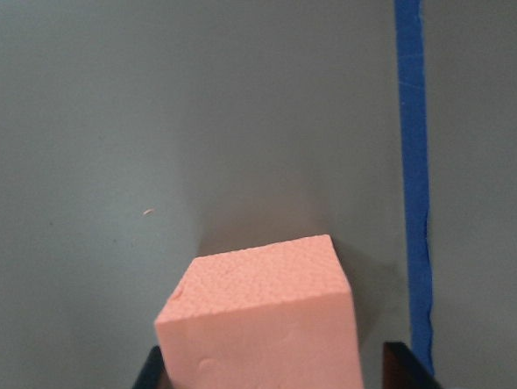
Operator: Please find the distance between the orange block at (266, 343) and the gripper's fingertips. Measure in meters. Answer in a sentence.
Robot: From the fingertips, the distance to the orange block at (266, 343) comes to 0.047 m.
